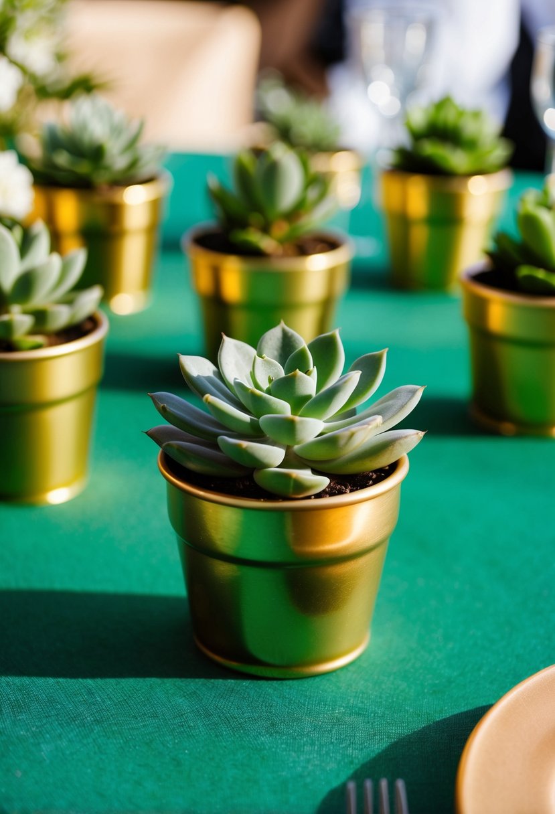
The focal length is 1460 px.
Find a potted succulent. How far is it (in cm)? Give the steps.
Pixel: (284, 498)
Endpoints: (282, 677), (286, 327)
Apparent size = √((286 − 282)² + (677 − 327)²) = 350 px
Actual size ≈ 10.7 cm
Distance = focal length × actual size / apparent size = 1460 × 10.7 / 350 = 44.6 cm
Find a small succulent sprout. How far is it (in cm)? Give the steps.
Pixel: (286, 413)
Endpoints: (159, 413), (408, 413)
Apparent size = 408 − 159 = 249 px
Actual size ≈ 7.6 cm
Distance = focal length × actual size / apparent size = 1460 × 7.6 / 249 = 44.6 cm
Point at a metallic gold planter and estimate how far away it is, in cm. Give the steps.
Pixel: (282, 572)
Endpoints: (185, 570), (380, 575)
Apparent size = √((380 − 185)² + (575 − 570)²) = 195 px
Actual size ≈ 5.9 cm
Distance = focal length × actual size / apparent size = 1460 × 5.9 / 195 = 44.2 cm
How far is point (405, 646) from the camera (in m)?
0.478
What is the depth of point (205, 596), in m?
0.455
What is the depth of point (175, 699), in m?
0.444
